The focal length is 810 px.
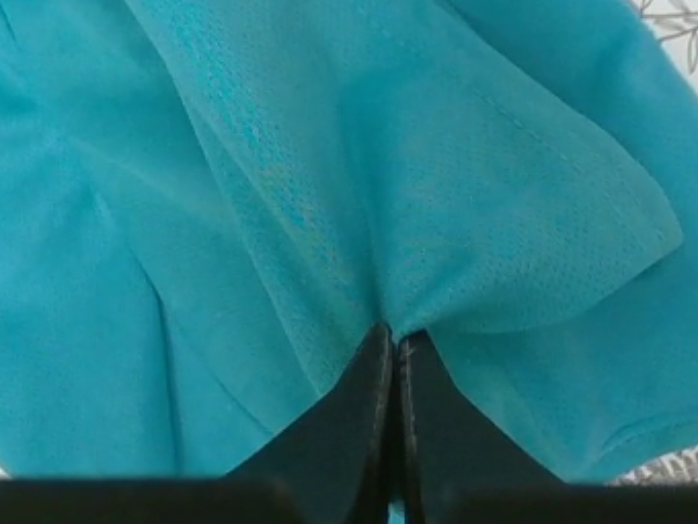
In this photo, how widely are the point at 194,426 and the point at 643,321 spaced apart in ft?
0.410

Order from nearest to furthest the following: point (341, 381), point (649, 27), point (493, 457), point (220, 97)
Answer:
point (493, 457)
point (341, 381)
point (220, 97)
point (649, 27)

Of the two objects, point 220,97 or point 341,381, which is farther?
point 220,97

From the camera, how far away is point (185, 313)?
8.77 inches

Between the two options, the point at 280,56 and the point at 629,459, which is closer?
the point at 280,56

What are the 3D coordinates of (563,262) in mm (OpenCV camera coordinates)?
(42, 0, 157)

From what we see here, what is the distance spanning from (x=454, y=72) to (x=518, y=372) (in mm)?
70

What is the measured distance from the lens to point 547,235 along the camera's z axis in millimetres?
157

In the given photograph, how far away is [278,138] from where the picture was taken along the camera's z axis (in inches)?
6.61

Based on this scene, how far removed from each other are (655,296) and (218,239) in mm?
112

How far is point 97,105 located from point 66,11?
0.025 meters

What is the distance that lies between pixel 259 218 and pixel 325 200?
0.016 meters

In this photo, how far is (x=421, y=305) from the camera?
0.152 meters

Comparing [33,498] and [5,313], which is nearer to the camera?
[33,498]

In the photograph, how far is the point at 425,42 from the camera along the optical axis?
0.605 ft

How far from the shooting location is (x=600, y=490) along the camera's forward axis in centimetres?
3.3

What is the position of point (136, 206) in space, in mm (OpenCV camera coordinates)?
(-57, -15, 221)

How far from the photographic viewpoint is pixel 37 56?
220 mm

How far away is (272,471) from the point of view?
82 mm

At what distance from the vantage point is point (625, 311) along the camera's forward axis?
0.190m

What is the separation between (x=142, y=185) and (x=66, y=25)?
0.152 ft

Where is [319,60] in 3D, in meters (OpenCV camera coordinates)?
(-0.006, -0.045, 0.180)

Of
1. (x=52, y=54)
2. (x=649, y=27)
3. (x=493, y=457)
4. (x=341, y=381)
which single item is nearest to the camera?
(x=493, y=457)
